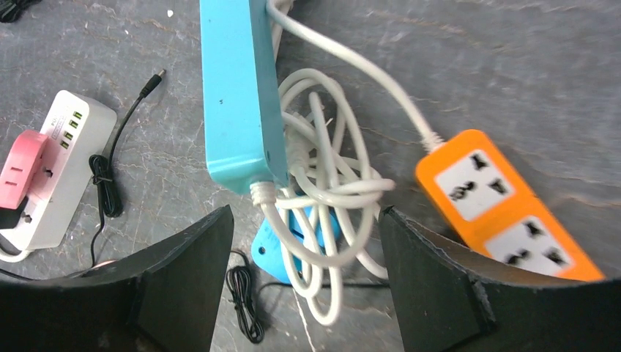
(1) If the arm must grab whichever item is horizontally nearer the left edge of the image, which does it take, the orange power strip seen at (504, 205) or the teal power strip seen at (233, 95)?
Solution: the teal power strip
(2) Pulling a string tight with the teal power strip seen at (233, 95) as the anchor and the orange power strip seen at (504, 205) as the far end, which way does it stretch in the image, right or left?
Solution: right
